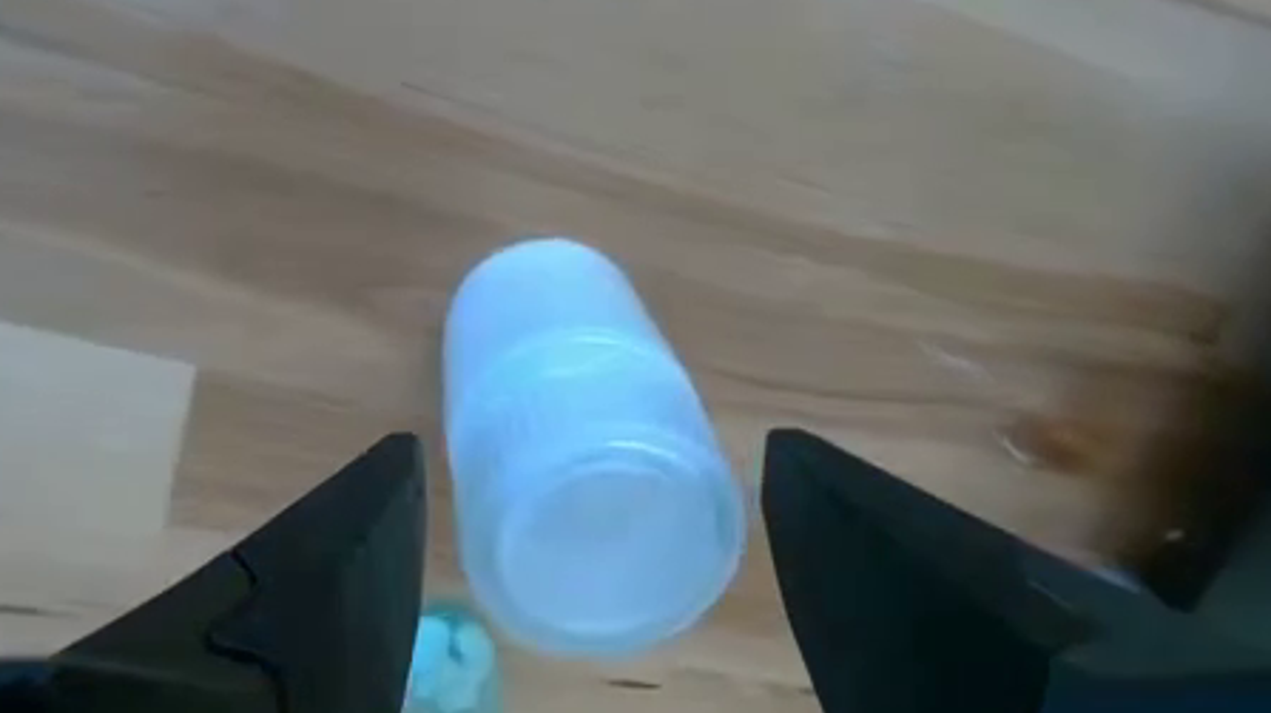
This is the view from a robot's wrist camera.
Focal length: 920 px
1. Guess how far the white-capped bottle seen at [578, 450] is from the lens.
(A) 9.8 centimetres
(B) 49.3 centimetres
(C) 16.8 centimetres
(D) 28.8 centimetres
(A) 9.8 centimetres
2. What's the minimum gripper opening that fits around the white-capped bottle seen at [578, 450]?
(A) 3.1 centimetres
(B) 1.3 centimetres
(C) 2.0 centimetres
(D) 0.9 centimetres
(A) 3.1 centimetres
